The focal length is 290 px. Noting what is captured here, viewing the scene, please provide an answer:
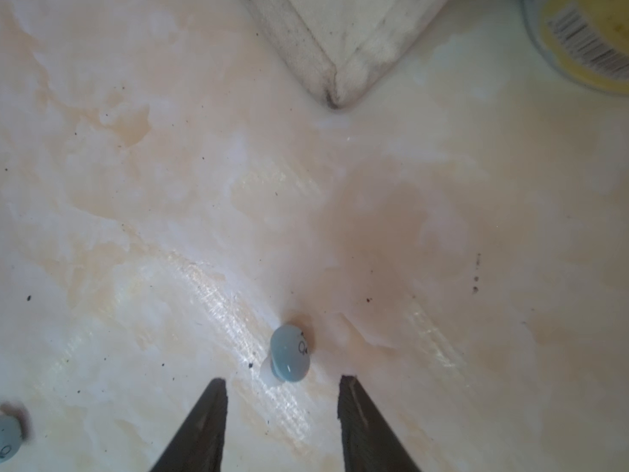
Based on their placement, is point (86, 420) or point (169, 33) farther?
point (86, 420)

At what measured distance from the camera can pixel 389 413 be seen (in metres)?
0.129

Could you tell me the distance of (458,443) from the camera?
5.04 inches

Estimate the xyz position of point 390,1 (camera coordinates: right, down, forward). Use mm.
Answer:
(24, -70, 95)

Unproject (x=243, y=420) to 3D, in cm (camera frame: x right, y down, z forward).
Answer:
(-3.5, 8.3, 13.5)

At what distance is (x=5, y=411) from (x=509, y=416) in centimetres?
26.0

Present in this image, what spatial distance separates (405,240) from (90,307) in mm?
157

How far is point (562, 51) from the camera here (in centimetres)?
10.5

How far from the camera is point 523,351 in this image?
122 mm

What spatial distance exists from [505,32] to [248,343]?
15.2 cm

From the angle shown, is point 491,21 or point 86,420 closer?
point 491,21

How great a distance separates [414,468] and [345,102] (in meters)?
0.107

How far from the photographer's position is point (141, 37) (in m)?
0.121

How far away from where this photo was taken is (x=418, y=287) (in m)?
0.123

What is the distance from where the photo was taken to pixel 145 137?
125mm

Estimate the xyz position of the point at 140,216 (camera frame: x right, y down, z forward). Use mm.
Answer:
(-85, -9, 129)

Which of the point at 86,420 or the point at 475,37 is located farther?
the point at 86,420

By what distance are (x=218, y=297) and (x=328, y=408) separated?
0.068 meters

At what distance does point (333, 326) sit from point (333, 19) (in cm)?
11.2

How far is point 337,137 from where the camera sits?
0.119 meters

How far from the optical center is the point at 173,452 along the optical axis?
0.063 metres
